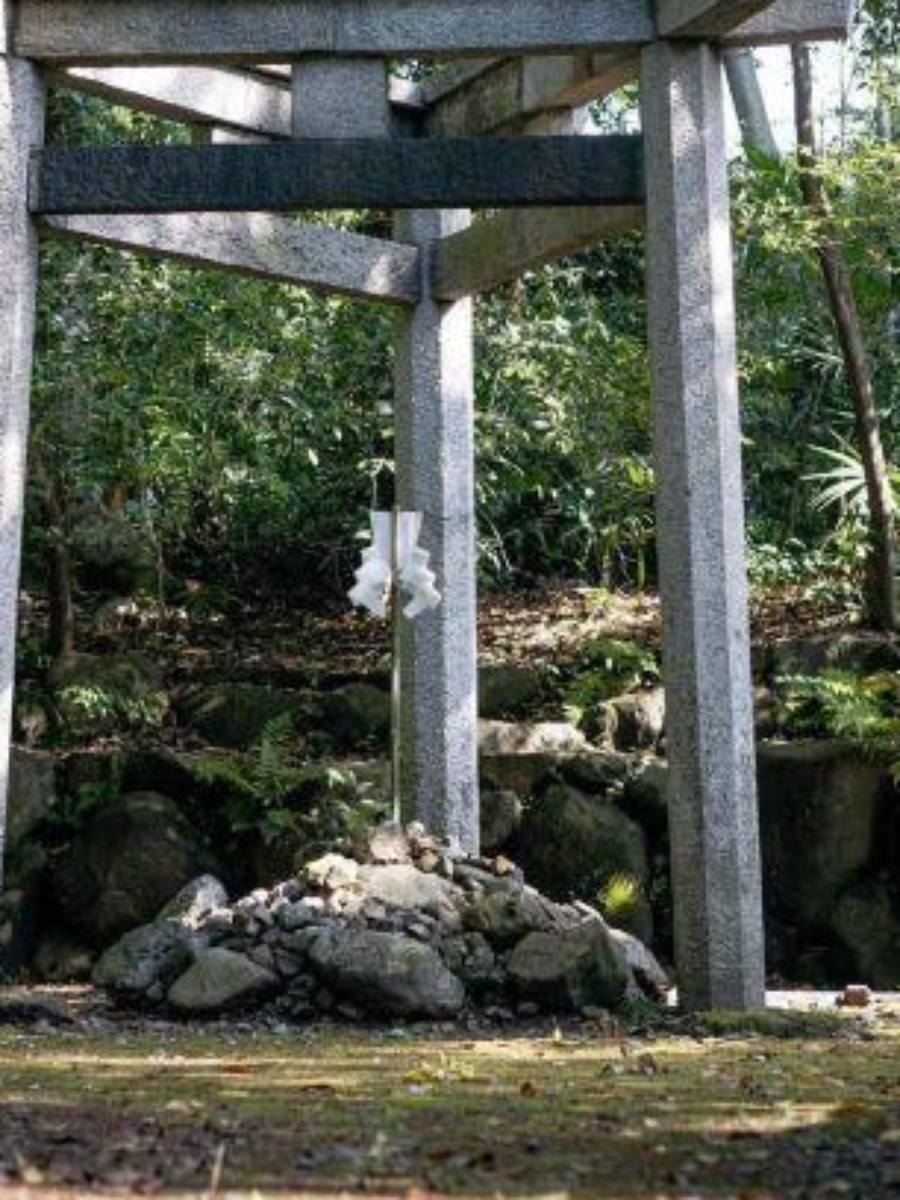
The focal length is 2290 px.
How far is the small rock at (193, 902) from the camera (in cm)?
868.0
